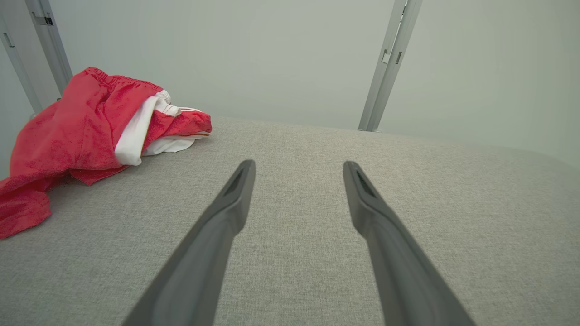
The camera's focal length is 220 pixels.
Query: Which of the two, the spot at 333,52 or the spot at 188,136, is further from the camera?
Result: spot at 333,52
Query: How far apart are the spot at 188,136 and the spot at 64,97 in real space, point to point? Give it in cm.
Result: 15.1
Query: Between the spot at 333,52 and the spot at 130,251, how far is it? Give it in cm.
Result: 65.6
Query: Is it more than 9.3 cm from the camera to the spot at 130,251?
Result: Yes
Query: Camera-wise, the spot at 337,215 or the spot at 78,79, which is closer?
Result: spot at 337,215
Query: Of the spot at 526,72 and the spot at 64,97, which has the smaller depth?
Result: spot at 64,97
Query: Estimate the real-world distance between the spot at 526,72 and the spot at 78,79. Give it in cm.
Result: 111.2
